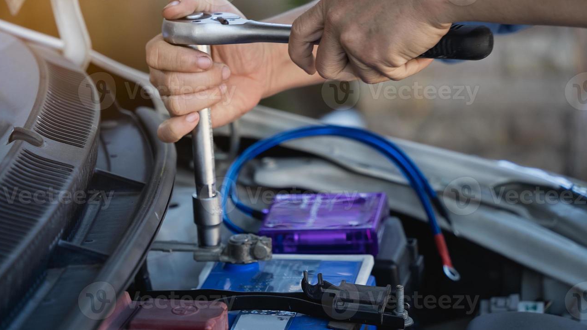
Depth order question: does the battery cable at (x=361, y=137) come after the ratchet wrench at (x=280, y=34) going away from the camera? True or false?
True
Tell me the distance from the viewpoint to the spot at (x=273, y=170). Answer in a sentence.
I'd estimate 89.6 centimeters.
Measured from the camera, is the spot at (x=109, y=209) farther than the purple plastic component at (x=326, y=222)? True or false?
False
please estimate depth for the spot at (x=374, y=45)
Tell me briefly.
About 62.2 centimeters.
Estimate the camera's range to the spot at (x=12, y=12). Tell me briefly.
84.8 centimeters or so.
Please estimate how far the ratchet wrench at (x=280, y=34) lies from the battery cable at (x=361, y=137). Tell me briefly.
Around 22.2 centimeters, point to point.
